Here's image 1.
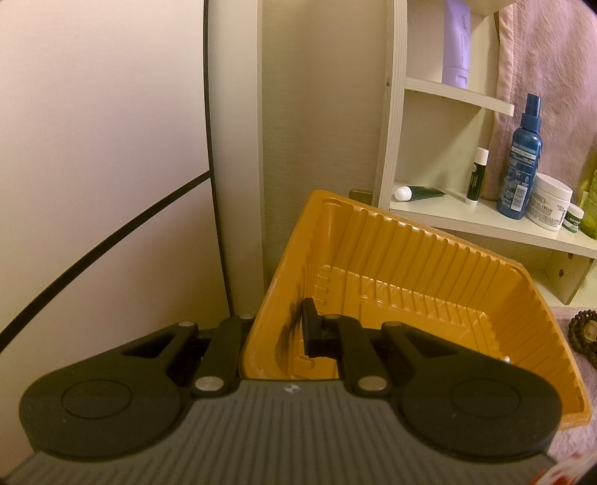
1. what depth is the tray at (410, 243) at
Around 24.6 cm.
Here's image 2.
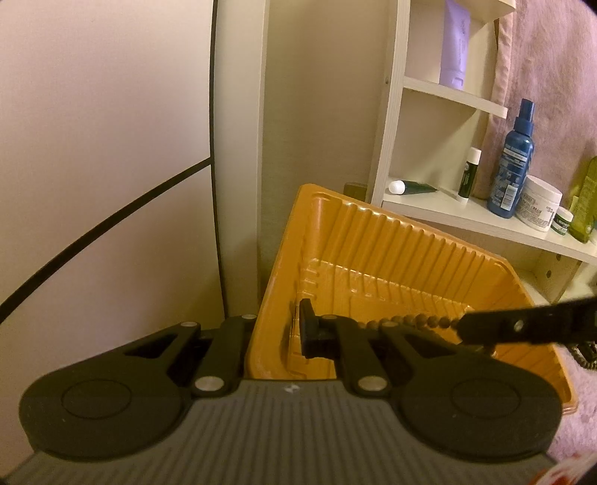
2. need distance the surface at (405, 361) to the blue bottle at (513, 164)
Around 31.7 cm.
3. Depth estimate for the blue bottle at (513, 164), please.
Around 24.4 cm.
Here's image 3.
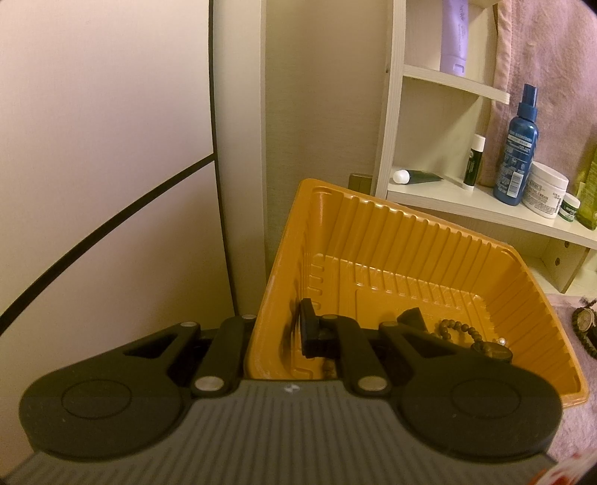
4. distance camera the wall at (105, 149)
Around 18.1 cm.
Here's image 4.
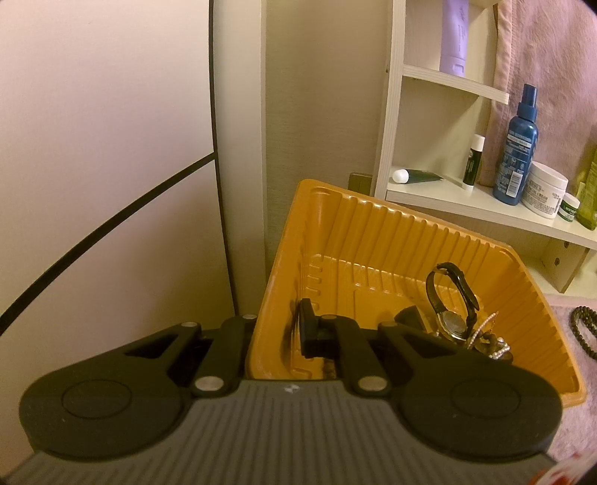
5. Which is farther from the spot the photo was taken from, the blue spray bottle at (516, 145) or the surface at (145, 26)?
The blue spray bottle at (516, 145).
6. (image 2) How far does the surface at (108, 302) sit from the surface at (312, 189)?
Around 22.1 cm.
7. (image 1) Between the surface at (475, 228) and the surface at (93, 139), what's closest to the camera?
The surface at (93, 139).
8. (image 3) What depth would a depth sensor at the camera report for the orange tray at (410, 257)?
Around 26.6 cm.
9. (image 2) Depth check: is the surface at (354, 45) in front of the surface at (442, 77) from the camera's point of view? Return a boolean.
False
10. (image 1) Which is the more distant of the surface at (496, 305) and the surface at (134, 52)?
The surface at (496, 305).
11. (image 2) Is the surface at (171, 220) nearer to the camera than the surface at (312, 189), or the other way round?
The surface at (312, 189).
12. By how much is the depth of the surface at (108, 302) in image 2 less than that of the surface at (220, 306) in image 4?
23.7 cm.
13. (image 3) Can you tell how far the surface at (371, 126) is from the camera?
Around 34.2 cm.
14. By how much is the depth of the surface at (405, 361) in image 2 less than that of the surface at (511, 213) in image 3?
18.4 cm.
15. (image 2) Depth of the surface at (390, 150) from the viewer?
Around 25.3 cm.
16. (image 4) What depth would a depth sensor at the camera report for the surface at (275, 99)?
Around 34.5 cm.
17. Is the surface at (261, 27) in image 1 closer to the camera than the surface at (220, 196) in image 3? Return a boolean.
True
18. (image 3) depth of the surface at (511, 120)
Around 23.1 cm.
